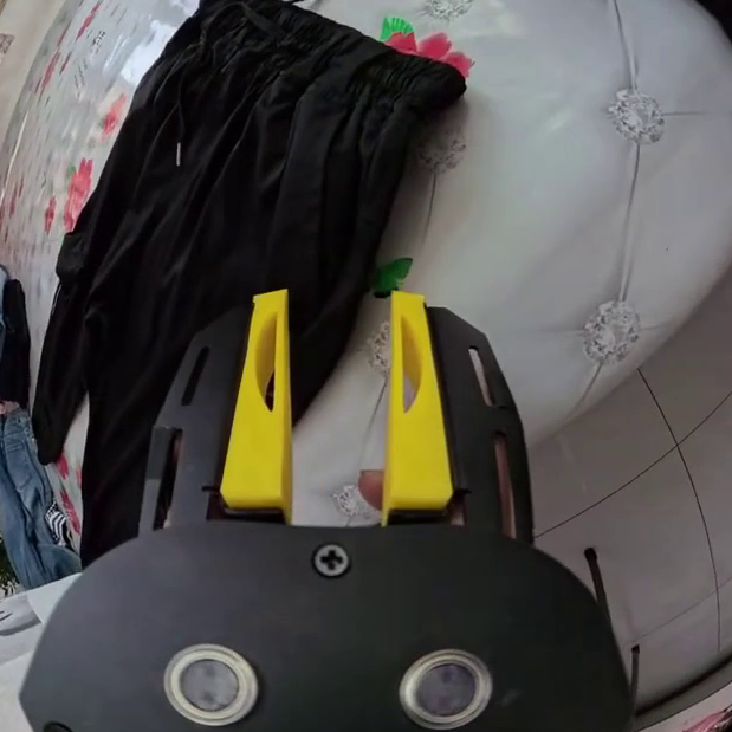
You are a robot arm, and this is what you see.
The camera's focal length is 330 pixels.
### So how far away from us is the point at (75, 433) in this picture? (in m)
about 0.45 metres

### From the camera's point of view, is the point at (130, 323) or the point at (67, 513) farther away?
the point at (67, 513)

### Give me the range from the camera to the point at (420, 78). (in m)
about 0.14 metres

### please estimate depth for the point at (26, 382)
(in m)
about 0.62 metres

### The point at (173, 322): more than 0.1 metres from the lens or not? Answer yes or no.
yes

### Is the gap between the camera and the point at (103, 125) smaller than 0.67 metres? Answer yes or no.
yes

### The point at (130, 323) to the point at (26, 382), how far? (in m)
about 0.76 metres

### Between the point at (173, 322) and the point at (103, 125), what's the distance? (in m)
about 0.41 metres

